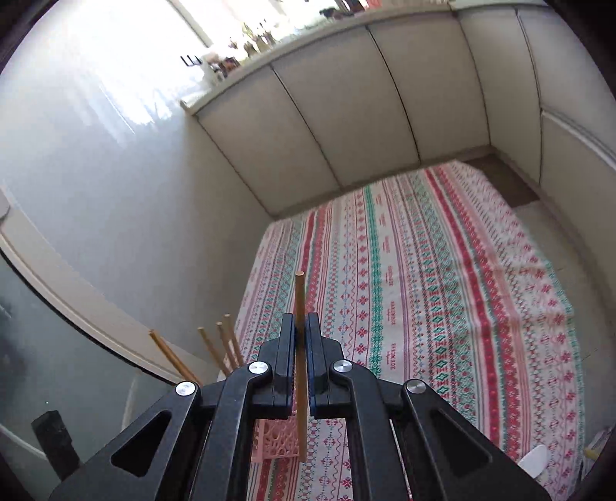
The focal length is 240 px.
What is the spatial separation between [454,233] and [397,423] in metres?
0.398

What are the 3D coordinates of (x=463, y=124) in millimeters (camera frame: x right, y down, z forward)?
(716, -599, 726)

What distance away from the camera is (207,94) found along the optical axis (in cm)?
75.7

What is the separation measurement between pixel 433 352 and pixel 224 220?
33.58 inches

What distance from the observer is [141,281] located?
1.697 feet

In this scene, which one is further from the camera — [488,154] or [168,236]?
[488,154]

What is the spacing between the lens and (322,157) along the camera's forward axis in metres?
0.968

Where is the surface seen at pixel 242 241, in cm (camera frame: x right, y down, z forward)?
(-24.8, -8.1, 98.0)

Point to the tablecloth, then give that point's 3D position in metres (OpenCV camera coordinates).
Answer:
(442, 289), at (0.218, 0.045, 0.315)

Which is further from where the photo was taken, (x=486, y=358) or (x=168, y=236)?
(x=168, y=236)

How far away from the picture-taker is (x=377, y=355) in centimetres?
30.3

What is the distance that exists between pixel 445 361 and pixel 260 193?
1087 mm

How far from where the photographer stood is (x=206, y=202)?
0.830 m

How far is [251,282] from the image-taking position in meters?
0.554

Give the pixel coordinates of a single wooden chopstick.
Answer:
(300, 362)

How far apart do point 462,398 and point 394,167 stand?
3.246 ft

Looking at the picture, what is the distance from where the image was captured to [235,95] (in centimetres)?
77.4

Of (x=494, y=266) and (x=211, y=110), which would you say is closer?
(x=494, y=266)

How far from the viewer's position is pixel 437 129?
2.558 ft
